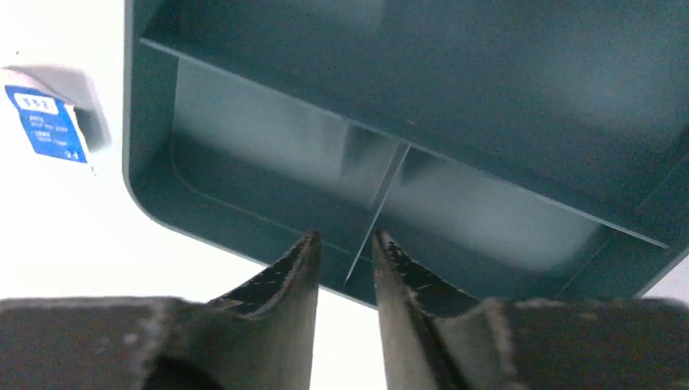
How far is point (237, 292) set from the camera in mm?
83

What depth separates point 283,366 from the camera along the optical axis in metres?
0.067

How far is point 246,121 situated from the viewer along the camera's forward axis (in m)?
0.158

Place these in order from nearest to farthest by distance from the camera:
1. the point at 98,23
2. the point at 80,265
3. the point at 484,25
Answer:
the point at 484,25 → the point at 98,23 → the point at 80,265

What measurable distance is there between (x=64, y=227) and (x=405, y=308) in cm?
23.1

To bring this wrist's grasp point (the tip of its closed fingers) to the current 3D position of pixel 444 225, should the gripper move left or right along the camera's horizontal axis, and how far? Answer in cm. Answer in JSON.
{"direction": "right", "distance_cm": 4.7}

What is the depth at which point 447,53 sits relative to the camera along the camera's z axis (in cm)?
13.2

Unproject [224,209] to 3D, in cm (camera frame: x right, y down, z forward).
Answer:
(-6.2, 0.7, 17.6)

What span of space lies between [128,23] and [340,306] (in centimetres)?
16.5

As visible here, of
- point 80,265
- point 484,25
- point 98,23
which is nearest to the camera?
point 484,25

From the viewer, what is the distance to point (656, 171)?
0.138 meters

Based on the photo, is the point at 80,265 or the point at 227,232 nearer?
the point at 227,232

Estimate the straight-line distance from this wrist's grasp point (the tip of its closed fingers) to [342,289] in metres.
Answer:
0.028

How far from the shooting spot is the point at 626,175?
0.141m

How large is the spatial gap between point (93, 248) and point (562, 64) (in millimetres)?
265

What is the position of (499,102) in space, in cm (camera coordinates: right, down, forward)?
(6.0, -3.7, 13.7)

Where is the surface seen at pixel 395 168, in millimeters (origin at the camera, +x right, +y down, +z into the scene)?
(20, -11, 143)

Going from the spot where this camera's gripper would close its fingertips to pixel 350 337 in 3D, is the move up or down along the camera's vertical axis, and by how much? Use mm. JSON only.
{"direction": "down", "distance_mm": 69}

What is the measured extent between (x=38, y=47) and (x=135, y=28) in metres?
0.080

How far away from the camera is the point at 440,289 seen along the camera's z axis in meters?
0.084

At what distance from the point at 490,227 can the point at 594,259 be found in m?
0.049

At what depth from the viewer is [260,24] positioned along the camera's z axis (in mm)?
136

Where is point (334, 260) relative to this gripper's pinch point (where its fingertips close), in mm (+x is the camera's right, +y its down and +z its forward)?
(-6, 14, 22)

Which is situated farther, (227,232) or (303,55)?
(227,232)

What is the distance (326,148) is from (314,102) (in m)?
0.034

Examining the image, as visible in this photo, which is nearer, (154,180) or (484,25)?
(484,25)

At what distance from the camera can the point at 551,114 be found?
0.448 feet
